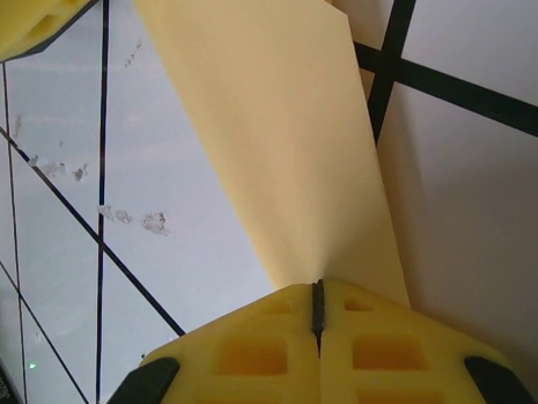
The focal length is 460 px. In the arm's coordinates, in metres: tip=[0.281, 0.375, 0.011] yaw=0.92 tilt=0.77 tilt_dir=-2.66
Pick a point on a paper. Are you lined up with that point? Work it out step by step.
Paper: at (275, 124)
Spot straight below the gripper: (330, 302)
Error right in the image ≈ -0.010 m
Error up in the image ≈ 0.038 m
Image right, in the arm's axes = (cos(yaw), sin(yaw)) = (cos(0.92), sin(0.92)) = (0.606, 0.796)
Image up, in the arm's axes = (-sin(yaw), cos(yaw)) = (-0.796, 0.606)
Move = error right × image right + error up × image up = -0.010 × (0.606, 0.796) + 0.038 × (-0.796, 0.606) = (-0.036, 0.015) m
Goal = tip + move = (0.281, 0.375) + (-0.036, 0.015) = (0.245, 0.390) m
Distance to move = √((-0.036)² + 0.015²) = 0.039 m
Lined up (within 0.02 m)? 0.039 ≥ 0.02, so no
